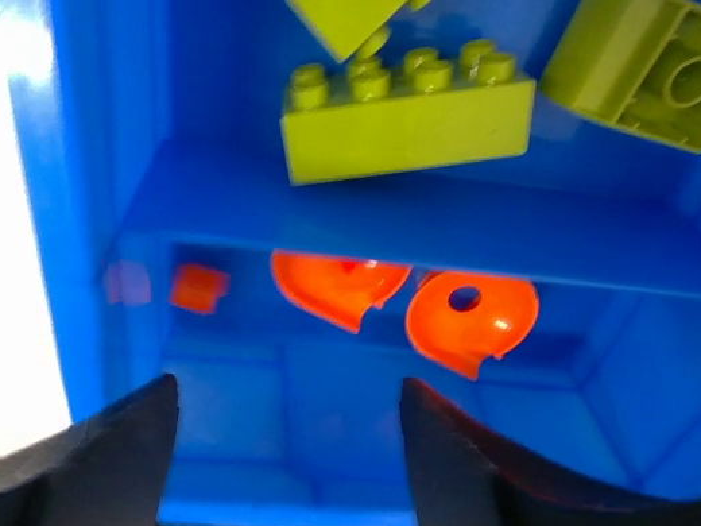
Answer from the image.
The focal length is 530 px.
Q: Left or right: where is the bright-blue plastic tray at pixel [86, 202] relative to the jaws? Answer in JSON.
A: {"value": "left"}
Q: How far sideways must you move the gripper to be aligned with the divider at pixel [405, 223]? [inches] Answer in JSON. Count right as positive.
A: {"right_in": 1.3}
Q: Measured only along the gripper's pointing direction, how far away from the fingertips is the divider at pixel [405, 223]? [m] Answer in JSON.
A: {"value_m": 0.035}
